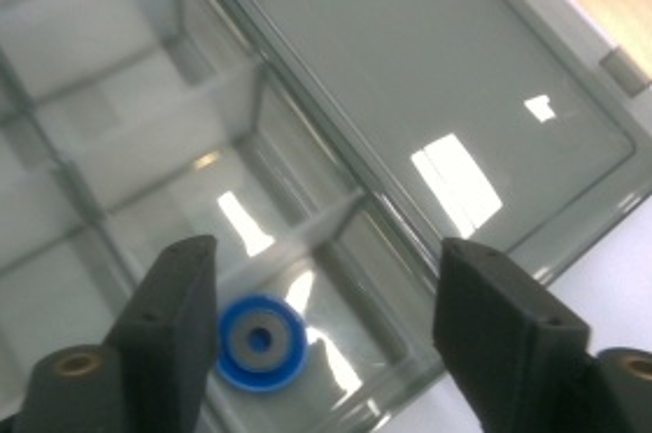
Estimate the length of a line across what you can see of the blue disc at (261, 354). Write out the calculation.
True size ~ 2.8 cm
Edges: (260, 392), (265, 297)
Size in the image = sqrt((265 - 260)**2 + (392 - 297)**2) = 95 px
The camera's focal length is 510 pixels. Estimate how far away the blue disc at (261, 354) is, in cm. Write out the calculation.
Depth = focal length * true size / size in the image = 510 * 2.8 / 95 = 15.0 cm
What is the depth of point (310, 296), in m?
0.164
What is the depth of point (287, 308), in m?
0.152
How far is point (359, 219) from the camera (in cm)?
17.3
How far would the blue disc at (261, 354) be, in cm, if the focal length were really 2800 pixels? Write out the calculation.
Depth = focal length * true size / size in the image = 2800 * 2.8 / 95 = 82.5 cm
